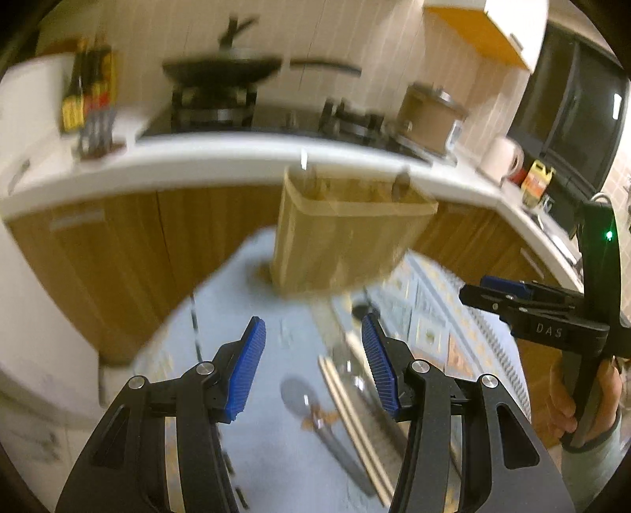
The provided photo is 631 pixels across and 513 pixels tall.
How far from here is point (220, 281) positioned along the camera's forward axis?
0.987 ft

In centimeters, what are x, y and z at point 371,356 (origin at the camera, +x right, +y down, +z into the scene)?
(2.4, 4.0, 9.5)

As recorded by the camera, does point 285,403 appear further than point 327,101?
No

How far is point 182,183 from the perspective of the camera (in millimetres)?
322

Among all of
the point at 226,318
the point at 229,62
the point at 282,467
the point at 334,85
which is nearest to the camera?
the point at 282,467

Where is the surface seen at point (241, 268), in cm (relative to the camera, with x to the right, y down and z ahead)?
(-10.1, 0.9, 32.3)

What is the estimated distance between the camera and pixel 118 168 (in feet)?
0.826

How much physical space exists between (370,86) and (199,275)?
39.08 inches

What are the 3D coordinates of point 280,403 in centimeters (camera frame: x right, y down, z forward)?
(-3.6, 14.4, 21.5)

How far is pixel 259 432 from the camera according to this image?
0.189m

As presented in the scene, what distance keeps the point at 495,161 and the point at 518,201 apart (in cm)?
24.3

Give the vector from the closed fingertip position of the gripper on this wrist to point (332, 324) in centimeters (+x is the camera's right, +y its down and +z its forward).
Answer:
(2.1, 4.3, 16.6)

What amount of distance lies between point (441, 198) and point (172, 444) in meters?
0.760

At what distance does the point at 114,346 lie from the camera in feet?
1.816

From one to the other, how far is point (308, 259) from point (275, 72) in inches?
20.38

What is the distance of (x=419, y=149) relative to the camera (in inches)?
29.40

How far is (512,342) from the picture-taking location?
13.51 inches

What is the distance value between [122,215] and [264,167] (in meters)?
0.265

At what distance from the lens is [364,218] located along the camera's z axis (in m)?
0.232

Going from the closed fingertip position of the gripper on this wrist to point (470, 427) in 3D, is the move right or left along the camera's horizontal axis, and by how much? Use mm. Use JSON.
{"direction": "right", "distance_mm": 49}

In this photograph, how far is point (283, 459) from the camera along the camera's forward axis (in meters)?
0.175

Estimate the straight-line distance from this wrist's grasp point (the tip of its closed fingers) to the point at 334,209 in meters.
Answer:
0.115

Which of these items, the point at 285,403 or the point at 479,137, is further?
the point at 479,137

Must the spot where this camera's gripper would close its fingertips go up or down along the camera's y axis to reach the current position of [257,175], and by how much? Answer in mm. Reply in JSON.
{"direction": "up", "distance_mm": 174}

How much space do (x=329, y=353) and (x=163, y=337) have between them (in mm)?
194

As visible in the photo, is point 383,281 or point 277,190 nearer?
point 383,281

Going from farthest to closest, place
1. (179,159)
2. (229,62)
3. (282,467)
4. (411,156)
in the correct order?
(411,156) > (229,62) > (179,159) > (282,467)
